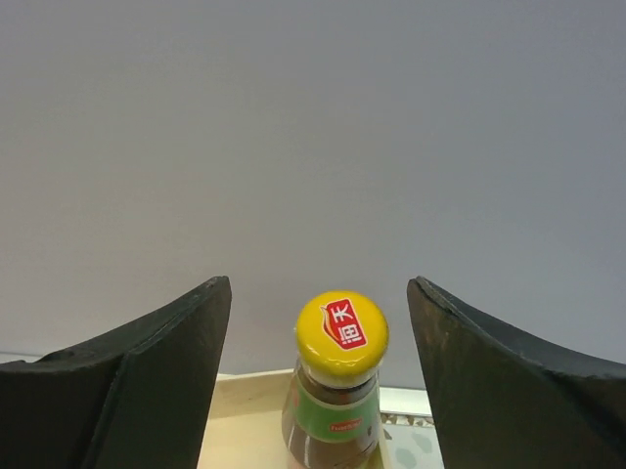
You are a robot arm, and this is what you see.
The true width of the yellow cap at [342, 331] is 31 millimeters.
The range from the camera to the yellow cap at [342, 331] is 129 millimeters.
